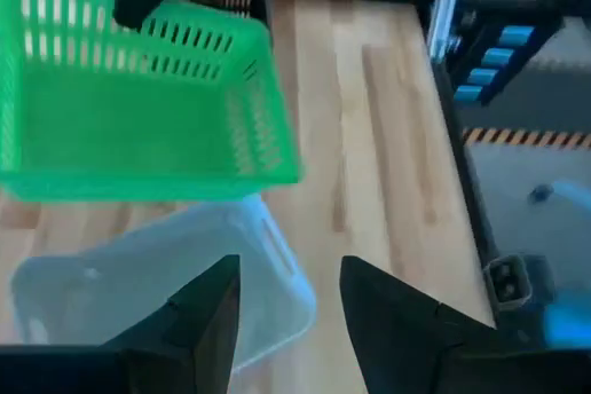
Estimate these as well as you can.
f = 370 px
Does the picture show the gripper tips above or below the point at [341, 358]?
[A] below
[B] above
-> [B] above
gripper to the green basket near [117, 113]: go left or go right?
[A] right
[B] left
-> [B] left
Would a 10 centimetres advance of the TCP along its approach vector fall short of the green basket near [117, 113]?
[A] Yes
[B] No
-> [A] Yes
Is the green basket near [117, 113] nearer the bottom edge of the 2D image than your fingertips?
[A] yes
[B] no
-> [B] no
